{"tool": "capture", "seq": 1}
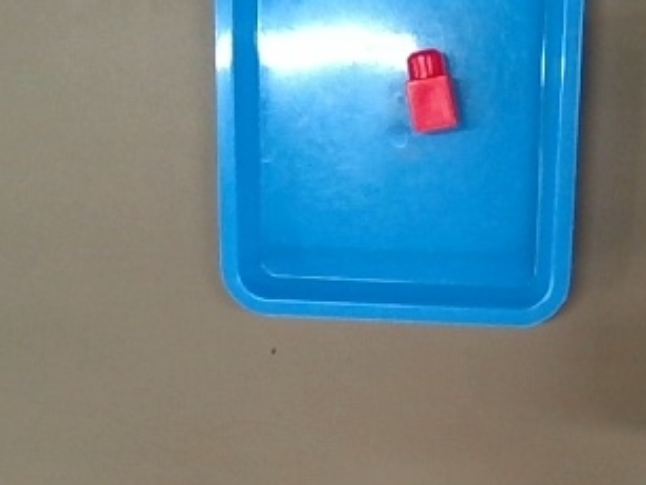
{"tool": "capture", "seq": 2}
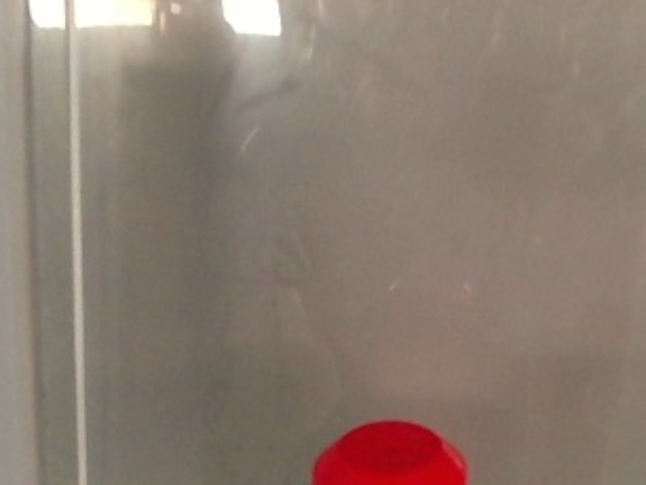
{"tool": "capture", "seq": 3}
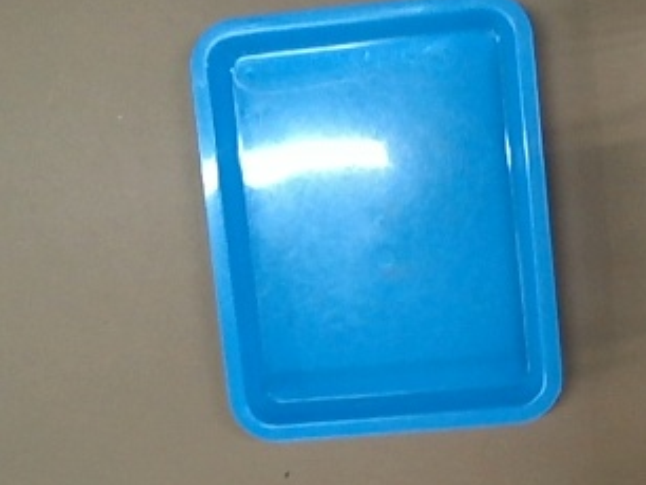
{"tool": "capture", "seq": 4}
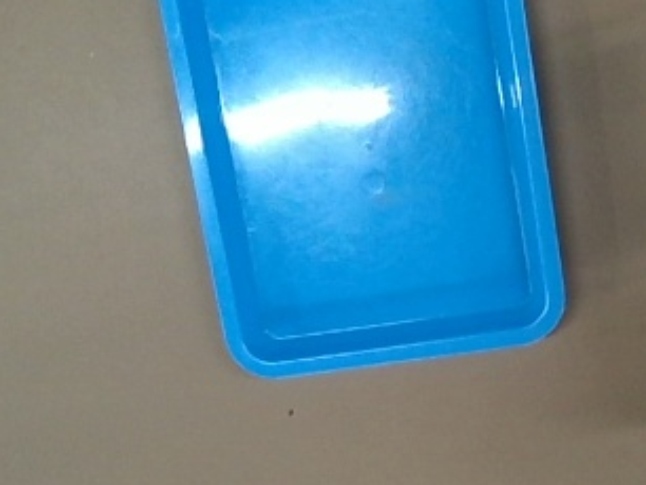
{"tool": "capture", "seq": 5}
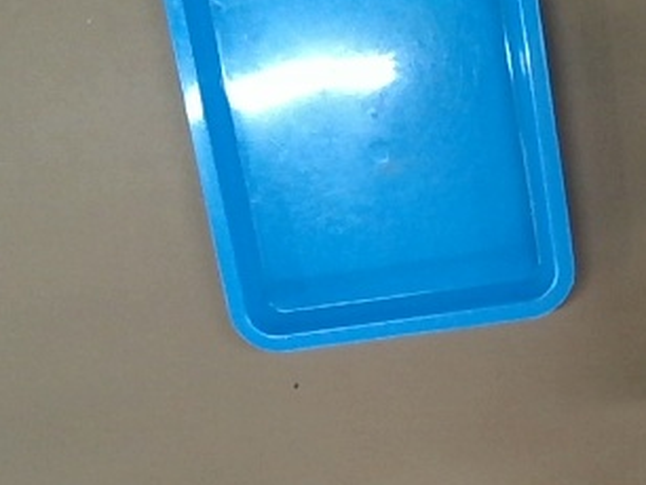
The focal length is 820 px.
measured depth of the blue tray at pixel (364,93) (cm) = 61.8
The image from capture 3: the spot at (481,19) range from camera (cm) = 61.7
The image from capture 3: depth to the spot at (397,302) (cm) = 66.1
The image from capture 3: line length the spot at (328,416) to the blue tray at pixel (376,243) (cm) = 14.4
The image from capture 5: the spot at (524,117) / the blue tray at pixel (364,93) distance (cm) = 12.1
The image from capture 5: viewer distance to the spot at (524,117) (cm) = 58.5
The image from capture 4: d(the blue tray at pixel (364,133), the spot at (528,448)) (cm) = 28.3
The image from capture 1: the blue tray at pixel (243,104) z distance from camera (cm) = 63.0
